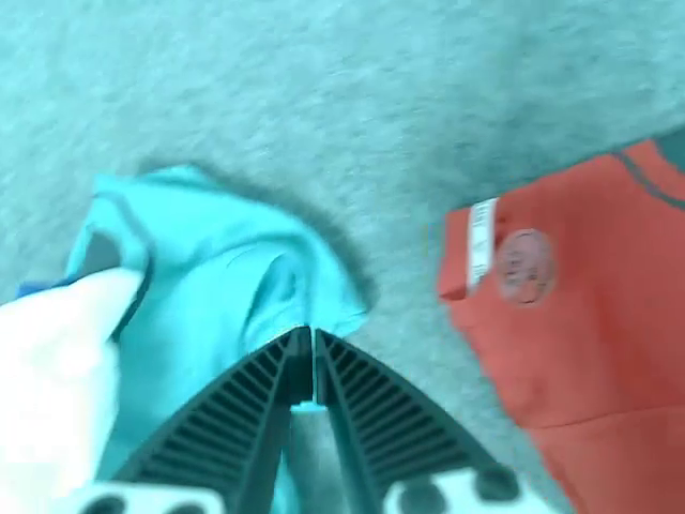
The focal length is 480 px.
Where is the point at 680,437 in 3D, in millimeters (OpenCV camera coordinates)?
(152, 81, 216)

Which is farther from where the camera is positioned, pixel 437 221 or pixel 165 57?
pixel 165 57

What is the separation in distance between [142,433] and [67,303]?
6.8cm

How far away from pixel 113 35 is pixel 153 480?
338 millimetres

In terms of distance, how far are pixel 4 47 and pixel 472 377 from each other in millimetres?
396

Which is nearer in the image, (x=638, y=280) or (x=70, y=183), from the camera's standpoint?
(x=638, y=280)

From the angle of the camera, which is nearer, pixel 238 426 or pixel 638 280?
pixel 238 426

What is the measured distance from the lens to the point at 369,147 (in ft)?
0.92

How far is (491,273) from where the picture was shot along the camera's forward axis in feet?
0.78

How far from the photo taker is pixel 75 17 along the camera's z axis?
341 mm

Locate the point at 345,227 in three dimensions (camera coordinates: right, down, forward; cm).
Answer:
(0.2, -1.7, 27.8)

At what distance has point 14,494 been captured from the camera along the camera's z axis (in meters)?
0.18

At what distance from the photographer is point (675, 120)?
0.25 m

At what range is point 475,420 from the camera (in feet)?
0.82

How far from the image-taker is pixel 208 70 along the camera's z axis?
31.0 centimetres

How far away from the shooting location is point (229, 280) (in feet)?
0.79

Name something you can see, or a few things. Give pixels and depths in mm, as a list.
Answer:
- white label [483,244]: 239 mm
- crumpled teal shirt [203,290]: 239 mm

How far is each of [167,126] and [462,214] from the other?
196 millimetres
